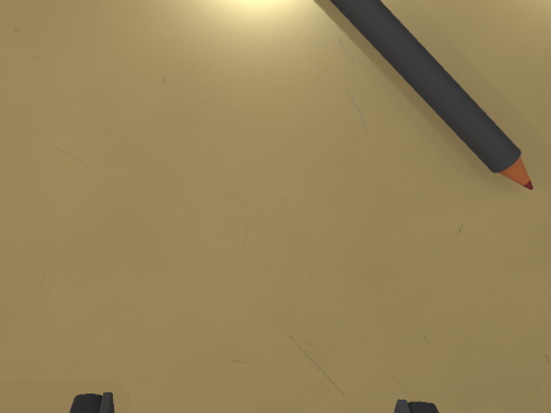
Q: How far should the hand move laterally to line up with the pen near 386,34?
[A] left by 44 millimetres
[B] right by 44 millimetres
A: B
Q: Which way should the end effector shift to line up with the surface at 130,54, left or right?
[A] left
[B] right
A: A
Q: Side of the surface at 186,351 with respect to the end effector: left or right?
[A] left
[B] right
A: A
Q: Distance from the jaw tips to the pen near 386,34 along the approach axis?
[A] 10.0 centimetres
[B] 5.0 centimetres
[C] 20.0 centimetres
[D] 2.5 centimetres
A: A
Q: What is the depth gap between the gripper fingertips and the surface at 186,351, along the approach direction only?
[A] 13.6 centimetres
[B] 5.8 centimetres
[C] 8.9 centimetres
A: B
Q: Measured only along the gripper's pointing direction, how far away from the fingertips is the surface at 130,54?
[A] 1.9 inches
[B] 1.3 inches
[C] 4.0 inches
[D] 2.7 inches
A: C
